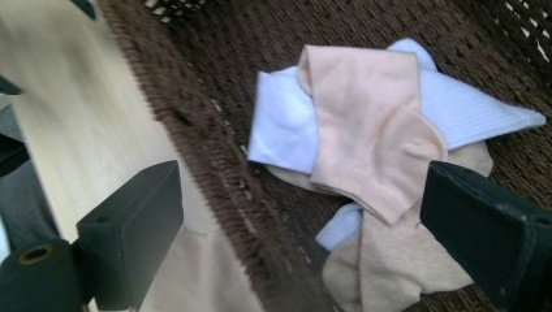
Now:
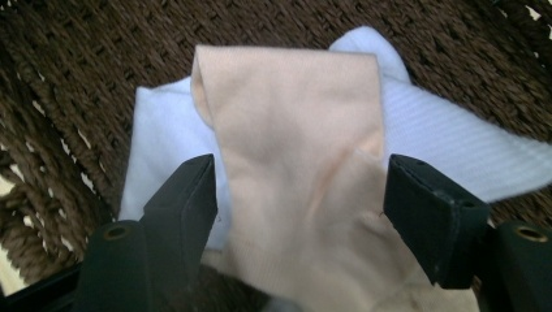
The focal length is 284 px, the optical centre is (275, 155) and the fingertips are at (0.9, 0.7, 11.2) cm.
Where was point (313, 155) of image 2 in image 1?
[376, 109]
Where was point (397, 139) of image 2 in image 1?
[428, 104]
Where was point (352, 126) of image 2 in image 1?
[400, 94]
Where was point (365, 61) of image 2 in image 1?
[408, 56]
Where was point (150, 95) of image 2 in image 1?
[268, 76]
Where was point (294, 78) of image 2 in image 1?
[365, 64]
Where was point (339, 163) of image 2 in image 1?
[391, 114]
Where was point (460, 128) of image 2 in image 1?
[468, 96]
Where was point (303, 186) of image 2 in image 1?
[369, 128]
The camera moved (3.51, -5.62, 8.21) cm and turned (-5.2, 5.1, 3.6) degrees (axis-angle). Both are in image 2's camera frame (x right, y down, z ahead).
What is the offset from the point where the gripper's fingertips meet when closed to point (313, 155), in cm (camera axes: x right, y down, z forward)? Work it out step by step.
Match in image 1: (376, 109)
Lens distortion: small
With the camera's turn undone = (376, 109) rotated by (5.2, -5.1, -3.6) degrees = (346, 78)
Shift in y = 78 - 155 = -77 px
Pixels from centre = 78 - 155 = -77 px
Depth = (focal length * move down - pixels from centre * move ahead) / shift = (284 * (-5.62) - (-77) * 8.21) / (-77) = (-1596.08 - (-632.17)) / (-77) = -963.91 / (-77) = 12.5 cm
Right of the camera = (x - centre x) * depth / focal length = (313 - 275) * 12.5 / 284 = 1.7 cm
Down from the camera = (y - centre y) * depth / focal length = (155 - 155) * 12.5 / 284 = 0.0 cm
From the fingertips = (right, down, depth) - fingertips = (1.7, 0.0, 12.5) - (0.9, 0.7, 11.2) = (0.8, -0.7, 1.3) cm
Would closing now pinch that exact spot? maybe
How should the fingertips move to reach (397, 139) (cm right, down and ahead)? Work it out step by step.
Match in image 1: (428, 104)
Lens distortion: small
With the camera's turn undone = (428, 104) rotated by (5.2, -5.1, -3.6) degrees = (396, 71)
Shift in y = 71 - 139 = -68 px
Pixels from centre = 71 - 155 = -84 px
Depth = (focal length * move down - pixels from centre * move ahead) / shift = (284 * (-5.62) - (-84) * 8.21) / (-68) = (-1596.08 - (-689.64)) / (-68) = -906.44 / (-68) = 13.3 cm
Right of the camera = (x - centre x) * depth / focal length = (397 - 275) * 13.3 / 284 = 5.7 cm
Down from the camera = (y - centre y) * depth / focal length = (139 - 155) * 13.3 / 284 = -0.7 cm
From the fingertips = (right, down, depth) - fingertips = (5.7, -0.7, 13.3) - (0.9, 0.7, 11.2) = (4.8, -1.4, 2.1) cm
Would closing now pinch that exact spot? no
